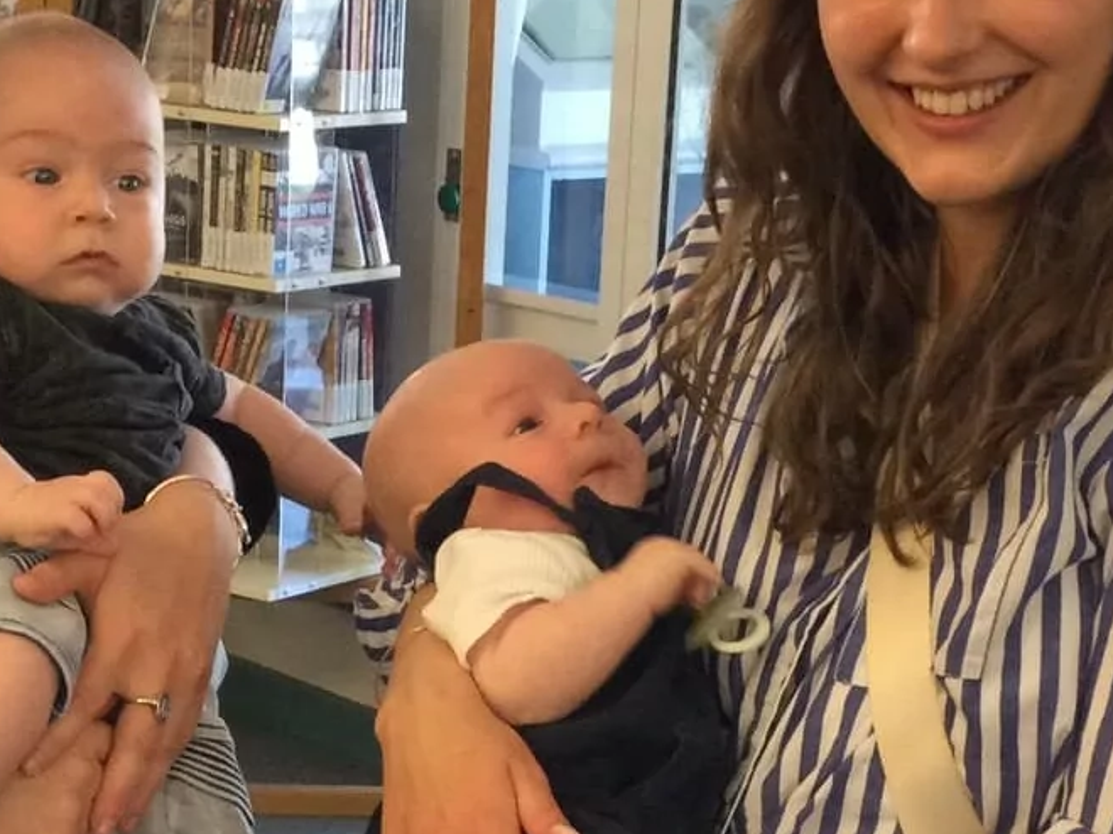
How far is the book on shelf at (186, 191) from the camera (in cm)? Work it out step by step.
Edges: (184, 134), (184, 264)
Real size ≈ 27.8 cm
Apparent size = 264 - 134 = 130 px
Focal length ≈ 2140 px
Depth = focal length × real size / apparent size = 2140 × 27.8 / 130 = 457.6 cm
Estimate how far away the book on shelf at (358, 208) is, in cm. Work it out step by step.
Edges: (355, 150), (362, 269)
Real size ≈ 25.5 cm
Apparent size = √((362 - 355)² + (269 - 150)²) = 119 px
Depth = focal length × real size / apparent size = 2140 × 25.5 / 119 = 458.6 cm
